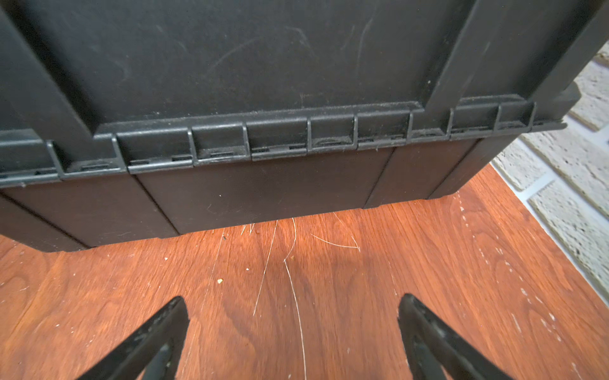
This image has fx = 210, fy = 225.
Compared with the spot at pixel (510, 340), is the spot at pixel (167, 196) farther from the camera?
no

Say whether the spot at pixel (412, 281) is located less than 40 cm from the camera that shot this.
yes

Would you say the spot at pixel (271, 216) or the spot at pixel (85, 66) is farther from the camera?
the spot at pixel (271, 216)

Looking at this photo, would you say the spot at pixel (149, 184) is nearer to the camera than the spot at pixel (450, 17)?
no

